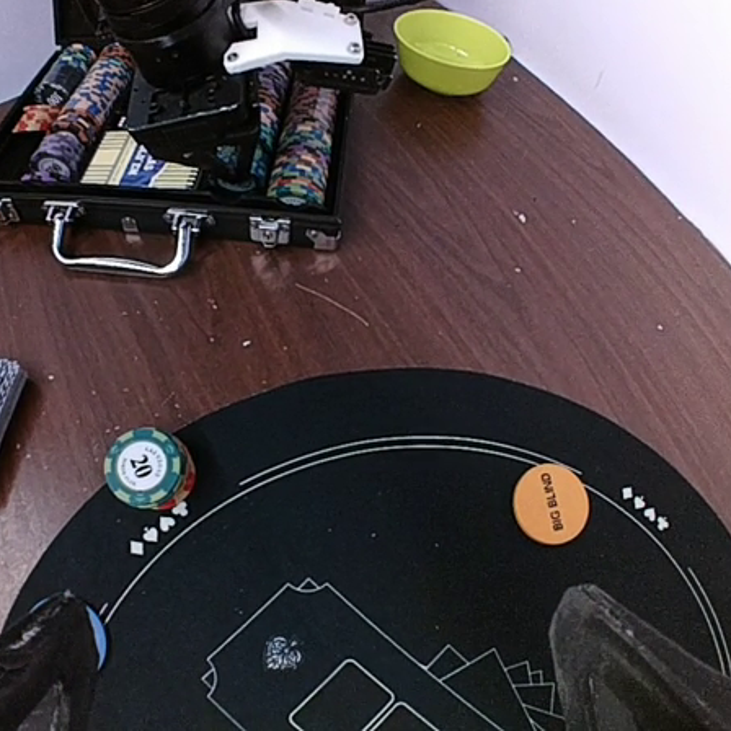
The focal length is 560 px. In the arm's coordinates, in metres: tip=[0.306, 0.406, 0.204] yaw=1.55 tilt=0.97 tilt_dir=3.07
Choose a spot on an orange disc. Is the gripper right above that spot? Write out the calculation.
Orange disc: at (549, 501)
Going straight down, the gripper lands at: (301, 641)
Offset right in the image ~ 0.143 m
Offset up in the image ~ 0.068 m
Image right, in the arm's axes = (cos(yaw), sin(yaw)) = (cos(1.55), sin(1.55)) = (0.021, 1.000)
Image up, in the arm's axes = (-sin(yaw), cos(yaw)) = (-1.000, 0.021)
Move = offset right * image right + offset up * image up = 0.143 * (0.021, 1.000) + 0.068 * (-1.000, 0.021) = (-0.065, 0.144) m
New position = tip + move = (0.306, 0.406) + (-0.065, 0.144) = (0.241, 0.550) m
Length of the move = sqrt((-0.065)**2 + 0.144**2) = 0.158 m
Lined up (within 0.02 m)? 0.158 >= 0.02, so no
